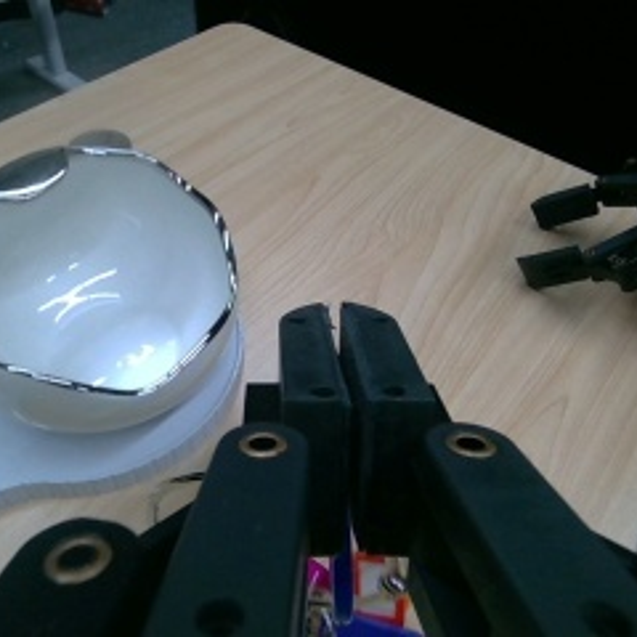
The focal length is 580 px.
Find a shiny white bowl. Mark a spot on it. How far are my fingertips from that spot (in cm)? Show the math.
Where the fingertips would meet: at (325, 357), depth ≈ 11.4 cm
Shiny white bowl: at (86, 272), depth ≈ 31.5 cm
Ahead = object depth - fingertip depth = 31.5 - 11.4 = 20.1 cm
Right of the fingertips ≈ -11.4 cm
Down from the fingertips ≈ -3.3 cm
Distance = sqrt(ahead^2 + right^2 + down^2) = sqrt(20.1^2 + (-11.4)^2 + (-3.3)^2) = 23.3 cm
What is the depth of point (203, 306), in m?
0.304
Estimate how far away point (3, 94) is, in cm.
167.4
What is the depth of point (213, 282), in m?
0.296
